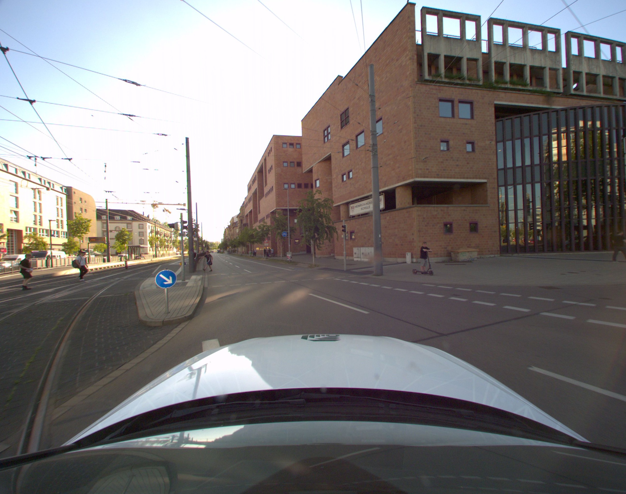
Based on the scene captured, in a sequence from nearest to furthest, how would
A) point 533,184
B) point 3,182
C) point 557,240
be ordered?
point 533,184 < point 557,240 < point 3,182

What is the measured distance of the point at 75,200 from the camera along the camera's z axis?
6307 centimetres

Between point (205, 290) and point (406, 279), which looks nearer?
point (205, 290)

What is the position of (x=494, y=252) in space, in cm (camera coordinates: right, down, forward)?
(1473, 56, 1951)

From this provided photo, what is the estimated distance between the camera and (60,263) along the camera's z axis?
80.6 feet

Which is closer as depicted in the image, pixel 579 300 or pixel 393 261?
pixel 579 300

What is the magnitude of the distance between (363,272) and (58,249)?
77649 mm

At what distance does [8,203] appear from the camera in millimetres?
43066

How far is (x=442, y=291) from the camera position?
27.0ft

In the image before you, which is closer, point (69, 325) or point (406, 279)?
point (69, 325)

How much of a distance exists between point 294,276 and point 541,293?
11558mm

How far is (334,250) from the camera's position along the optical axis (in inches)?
1136

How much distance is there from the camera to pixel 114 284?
13.6 m

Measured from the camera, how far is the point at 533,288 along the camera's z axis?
819cm

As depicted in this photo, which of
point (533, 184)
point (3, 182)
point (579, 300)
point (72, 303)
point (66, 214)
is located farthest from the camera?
point (66, 214)

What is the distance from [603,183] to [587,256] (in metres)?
6.61

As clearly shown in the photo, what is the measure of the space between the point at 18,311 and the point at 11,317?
3.21 ft

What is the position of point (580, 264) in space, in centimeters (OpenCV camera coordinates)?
(1546, 106, 1375)

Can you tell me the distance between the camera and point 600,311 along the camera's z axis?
17.2 ft

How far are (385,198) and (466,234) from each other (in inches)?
330

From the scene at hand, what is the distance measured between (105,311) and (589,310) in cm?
1249

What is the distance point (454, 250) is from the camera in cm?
1881

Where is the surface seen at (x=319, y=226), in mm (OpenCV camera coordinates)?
(171, -1598, 19900)
